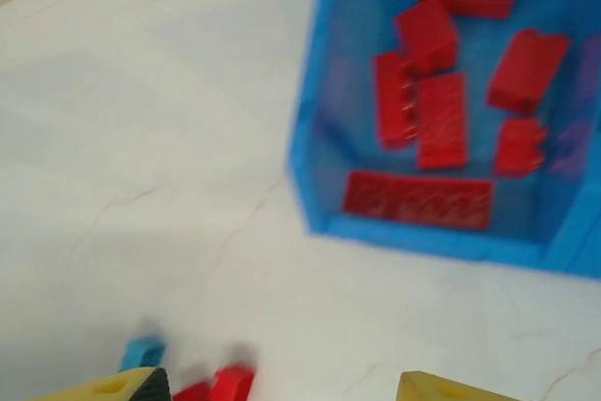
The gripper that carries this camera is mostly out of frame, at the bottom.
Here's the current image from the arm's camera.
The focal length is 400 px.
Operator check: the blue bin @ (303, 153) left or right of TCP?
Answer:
Right
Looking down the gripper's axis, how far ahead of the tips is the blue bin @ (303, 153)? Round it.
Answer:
About 6in
